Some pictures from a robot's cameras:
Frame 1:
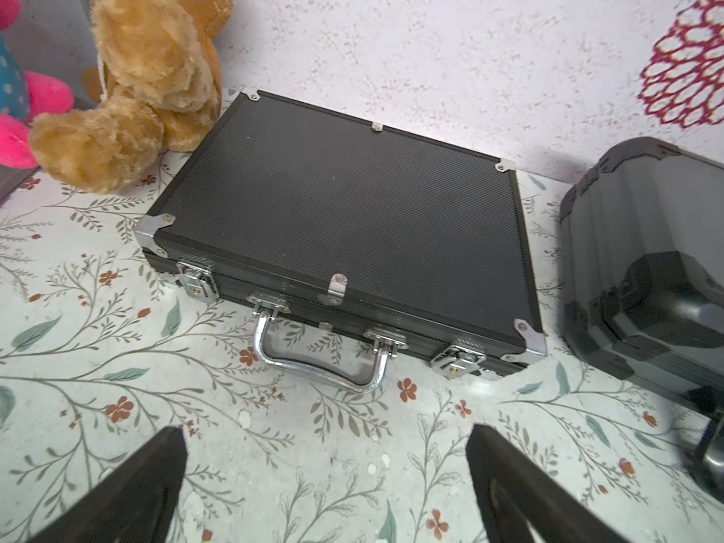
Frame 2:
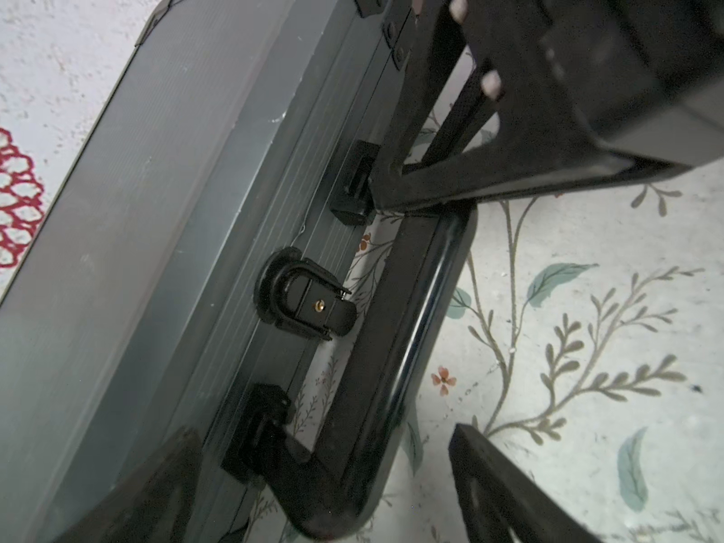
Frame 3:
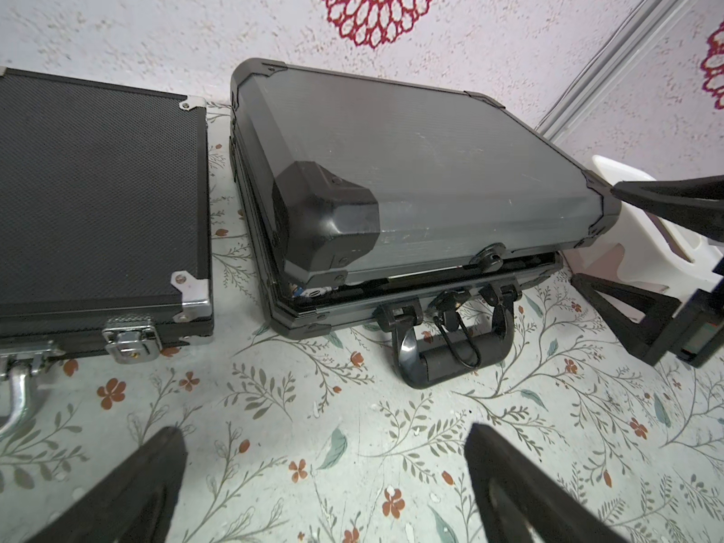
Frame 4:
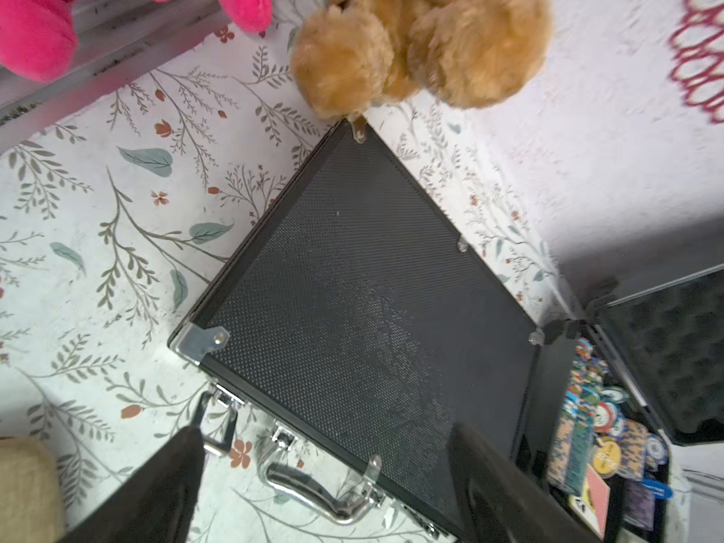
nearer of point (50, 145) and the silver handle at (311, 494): point (50, 145)
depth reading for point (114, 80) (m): 0.193
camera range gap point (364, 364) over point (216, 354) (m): 0.056
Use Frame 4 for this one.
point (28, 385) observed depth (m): 0.154
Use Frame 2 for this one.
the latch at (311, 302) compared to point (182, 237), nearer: point (182, 237)
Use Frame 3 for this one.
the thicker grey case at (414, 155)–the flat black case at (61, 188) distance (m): 0.227
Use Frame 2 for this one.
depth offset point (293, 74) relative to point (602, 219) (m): -0.029
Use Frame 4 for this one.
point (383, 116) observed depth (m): 0.324
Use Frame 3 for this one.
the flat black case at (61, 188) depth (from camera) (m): 0.171
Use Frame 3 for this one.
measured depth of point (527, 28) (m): 0.475
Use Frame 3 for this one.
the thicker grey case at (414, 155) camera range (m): 0.211
